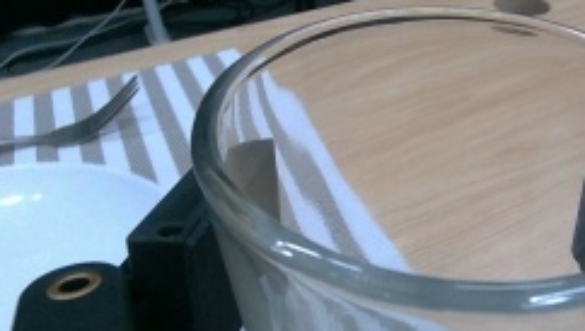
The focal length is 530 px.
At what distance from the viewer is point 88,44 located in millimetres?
2059

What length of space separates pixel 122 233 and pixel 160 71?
0.172 metres

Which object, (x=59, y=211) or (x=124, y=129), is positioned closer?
(x=59, y=211)

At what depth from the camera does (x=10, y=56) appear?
2.009 m

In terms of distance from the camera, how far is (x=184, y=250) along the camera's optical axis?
7.2 cm

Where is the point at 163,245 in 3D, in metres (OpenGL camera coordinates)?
(-0.017, -0.010, -0.073)

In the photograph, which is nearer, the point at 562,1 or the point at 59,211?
the point at 59,211

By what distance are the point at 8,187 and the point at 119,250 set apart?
7.9 cm

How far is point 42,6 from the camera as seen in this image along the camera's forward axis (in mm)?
2086

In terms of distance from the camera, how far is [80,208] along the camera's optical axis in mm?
279

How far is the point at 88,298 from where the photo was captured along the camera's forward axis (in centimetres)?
6.9

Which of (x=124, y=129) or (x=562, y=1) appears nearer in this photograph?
(x=124, y=129)

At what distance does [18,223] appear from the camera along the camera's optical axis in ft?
0.913

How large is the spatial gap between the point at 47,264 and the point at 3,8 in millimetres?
2098

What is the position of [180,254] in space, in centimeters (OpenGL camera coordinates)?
(-1.4, -1.2, -7.2)

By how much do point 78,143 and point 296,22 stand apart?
0.649ft

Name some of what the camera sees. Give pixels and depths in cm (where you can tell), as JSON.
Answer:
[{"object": "glass", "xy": [472, 291]}, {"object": "fork", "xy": [13, 146], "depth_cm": 34.1}]

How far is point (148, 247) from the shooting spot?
73mm
